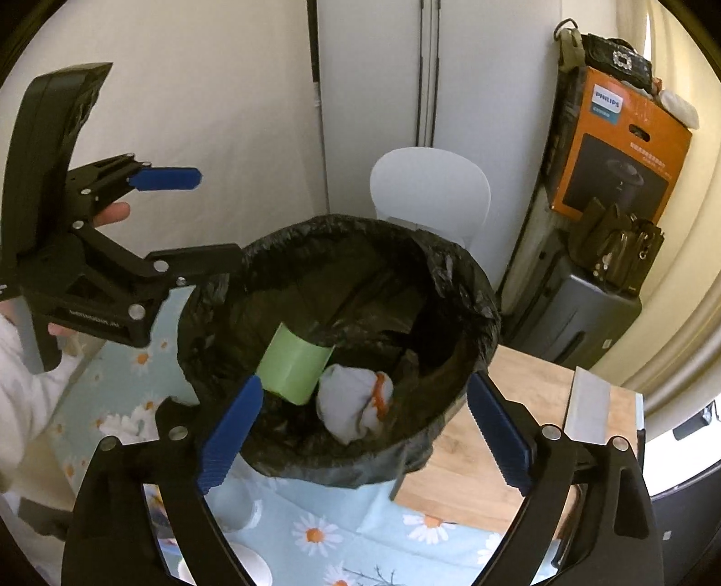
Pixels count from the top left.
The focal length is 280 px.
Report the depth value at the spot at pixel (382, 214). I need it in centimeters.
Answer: 98.9cm
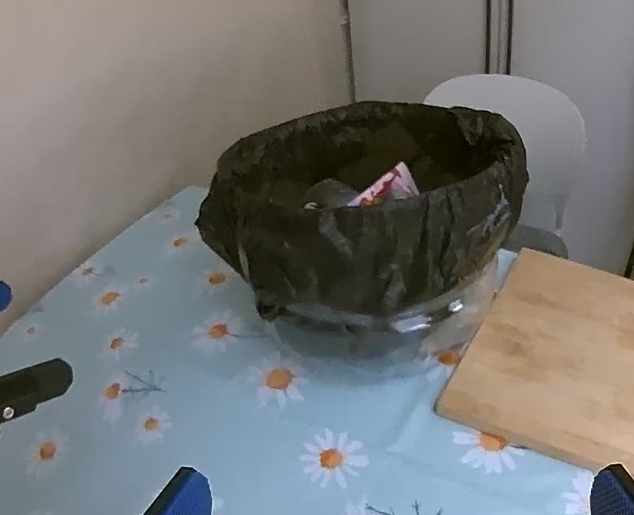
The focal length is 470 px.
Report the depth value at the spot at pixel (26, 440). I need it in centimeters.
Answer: 41.9cm
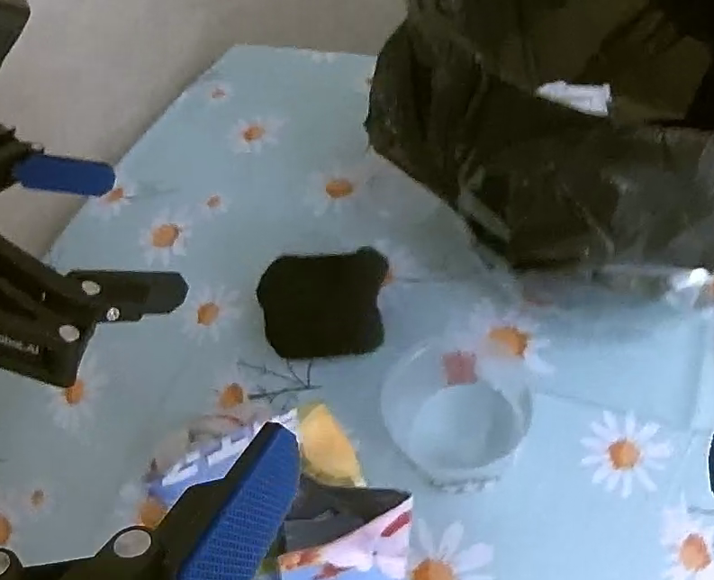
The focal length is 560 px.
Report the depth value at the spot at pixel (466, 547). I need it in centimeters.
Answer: 28.3cm
